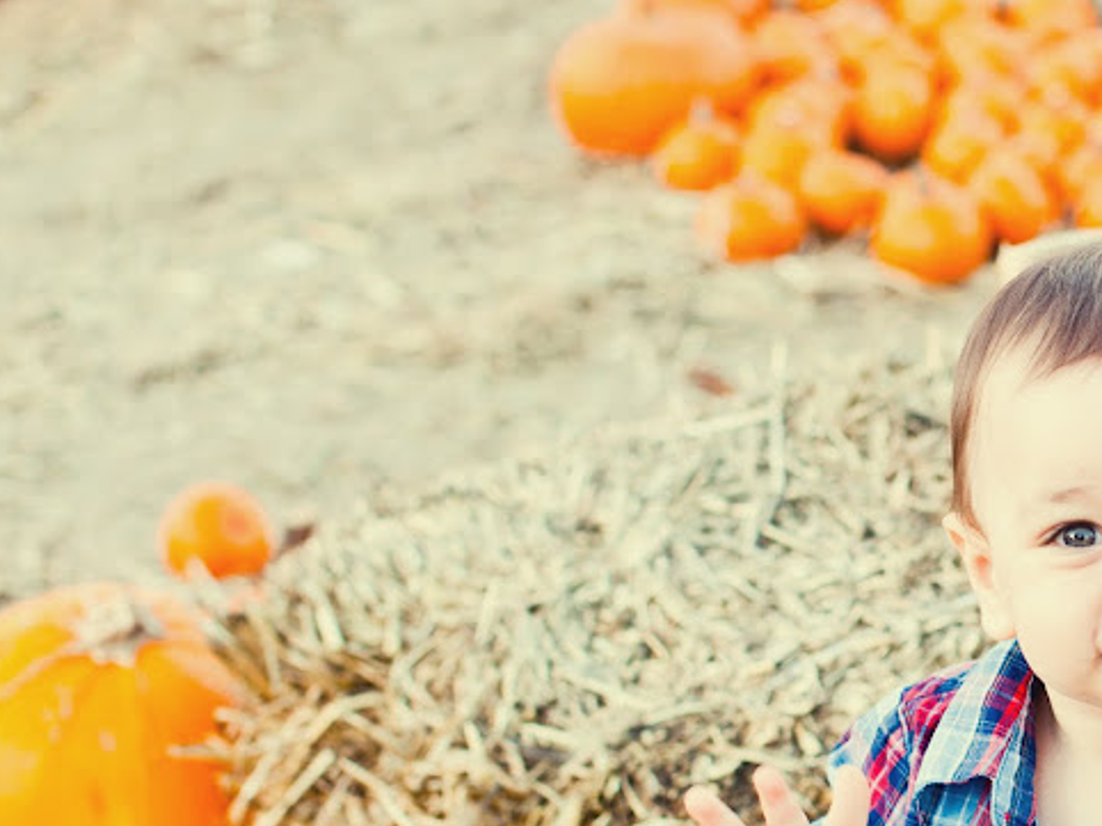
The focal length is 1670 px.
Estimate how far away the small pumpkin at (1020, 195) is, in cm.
412.9
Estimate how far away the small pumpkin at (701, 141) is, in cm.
486.7
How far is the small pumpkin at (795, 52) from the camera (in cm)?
509.6
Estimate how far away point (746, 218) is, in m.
4.465
